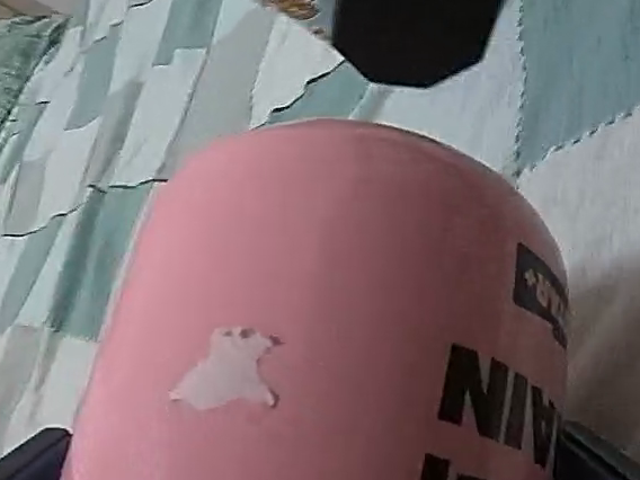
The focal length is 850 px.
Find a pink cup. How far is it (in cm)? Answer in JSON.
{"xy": [313, 441], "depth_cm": 9.7}
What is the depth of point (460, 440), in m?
0.101
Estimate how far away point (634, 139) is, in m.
0.182
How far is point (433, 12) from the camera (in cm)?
8.7
